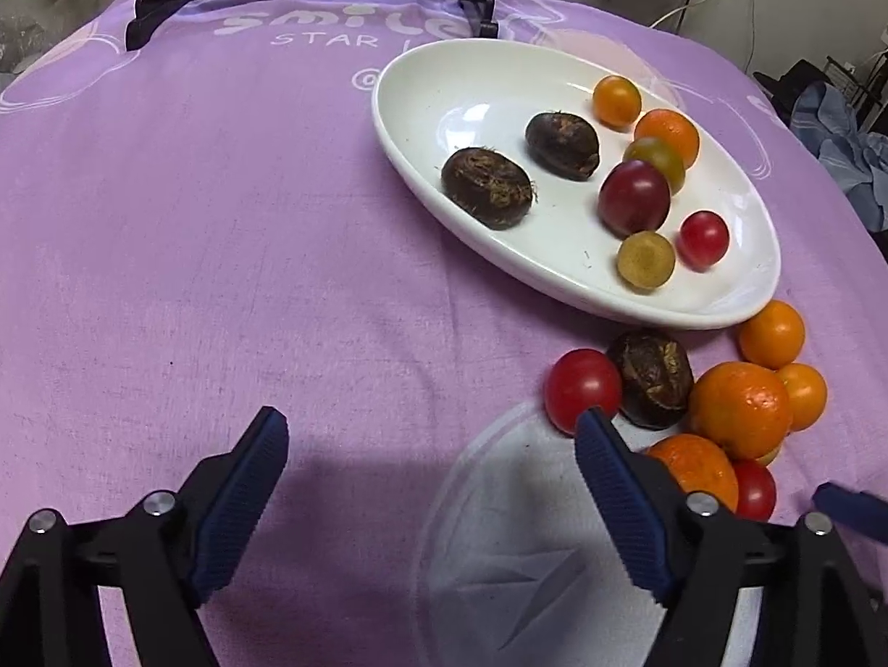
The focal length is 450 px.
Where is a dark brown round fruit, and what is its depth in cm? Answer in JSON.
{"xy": [482, 183], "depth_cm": 18.7}
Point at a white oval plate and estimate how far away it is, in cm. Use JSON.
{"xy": [442, 98], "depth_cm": 26.2}
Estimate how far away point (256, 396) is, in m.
0.15
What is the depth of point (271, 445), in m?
0.10
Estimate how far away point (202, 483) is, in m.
0.08
